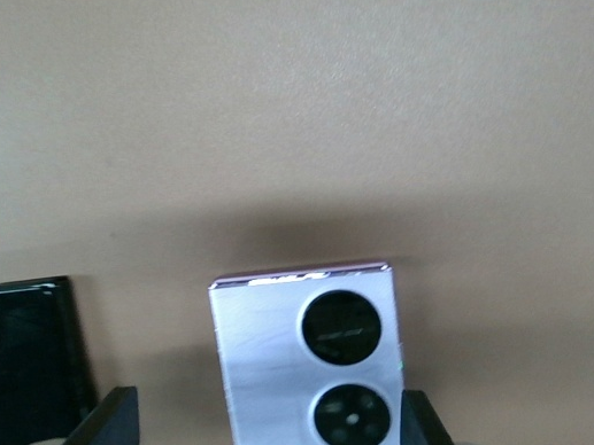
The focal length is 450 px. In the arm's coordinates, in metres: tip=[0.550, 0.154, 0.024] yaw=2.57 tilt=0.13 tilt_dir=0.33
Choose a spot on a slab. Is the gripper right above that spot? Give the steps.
Slab: at (2, 369)
Spot straight below the gripper: (277, 372)
Error right in the picture ≈ -0.123 m
Error up in the picture ≈ -0.004 m
Picture right, in the arm's axes = (cos(yaw), sin(yaw)) = (cos(2.57), sin(2.57)) = (-0.841, 0.541)
Picture up, in the arm's axes = (-sin(yaw), cos(yaw)) = (-0.541, -0.841)
Move = error right × picture right + error up × picture up = -0.123 × (-0.841, 0.541) + (-0.004) × (-0.541, -0.841) = (0.106, -0.063) m
New position = tip + move = (0.550, 0.154) + (0.106, -0.063) = (0.656, 0.091) m
Length of the move = √(0.106² + (-0.063)²) = 0.123 m
Lined up (within 0.02 m)? 0.123 ≥ 0.02, so no
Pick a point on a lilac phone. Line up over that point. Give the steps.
Lilac phone: at (309, 365)
Spot straight below the gripper: (277, 372)
Error right in the picture ≈ 0.014 m
Error up in the picture ≈ 0.003 m
Picture right, in the arm's axes = (cos(yaw), sin(yaw)) = (cos(2.57), sin(2.57)) = (-0.841, 0.541)
Picture up, in the arm's axes = (-sin(yaw), cos(yaw)) = (-0.541, -0.841)
Move = error right × picture right + error up × picture up = 0.014 × (-0.841, 0.541) + 0.003 × (-0.541, -0.841) = (-0.013, 0.005) m
New position = tip + move = (0.550, 0.154) + (-0.013, 0.005) = (0.537, 0.159) m
Length of the move = √((-0.013)² + 0.005²) = 0.014 m
Lined up already (within 0.02 m)? 0.014 < 0.02, so yes
